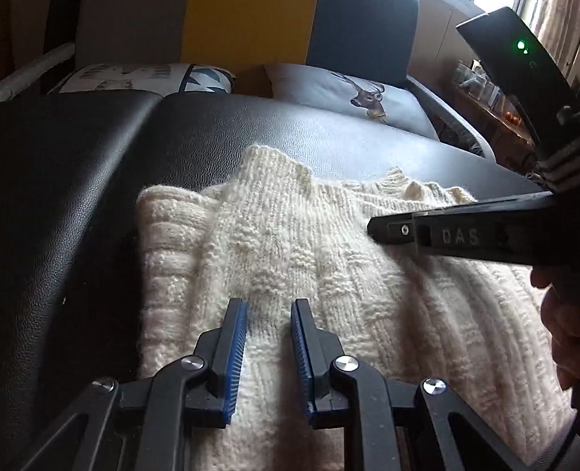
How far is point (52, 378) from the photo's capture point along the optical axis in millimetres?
102

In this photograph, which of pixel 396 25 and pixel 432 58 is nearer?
pixel 396 25

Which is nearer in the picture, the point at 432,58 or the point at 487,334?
the point at 487,334

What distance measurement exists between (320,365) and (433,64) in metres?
1.47

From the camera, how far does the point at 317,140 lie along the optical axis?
32.1 cm

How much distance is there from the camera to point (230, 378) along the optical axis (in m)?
0.08

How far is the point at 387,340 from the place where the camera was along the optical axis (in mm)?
124

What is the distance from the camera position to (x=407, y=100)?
0.77 meters

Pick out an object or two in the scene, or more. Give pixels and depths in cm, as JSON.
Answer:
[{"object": "black worktop", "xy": [59, 206], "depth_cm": 17.7}, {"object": "cream knit sweater", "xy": [321, 278], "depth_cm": 14.4}]

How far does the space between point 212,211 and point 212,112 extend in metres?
0.22

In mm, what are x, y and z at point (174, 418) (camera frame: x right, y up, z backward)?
(-27, -45, -57)

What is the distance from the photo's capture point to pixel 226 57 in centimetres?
73.1

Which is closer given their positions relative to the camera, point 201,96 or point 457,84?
point 201,96

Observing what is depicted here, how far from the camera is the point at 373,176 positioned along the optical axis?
295 mm

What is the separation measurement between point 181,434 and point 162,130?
291 millimetres

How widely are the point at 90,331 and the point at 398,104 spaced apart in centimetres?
85.1

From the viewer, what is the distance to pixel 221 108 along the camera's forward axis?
0.33m

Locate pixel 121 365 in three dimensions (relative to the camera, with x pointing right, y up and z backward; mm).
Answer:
(-85, -68, -122)
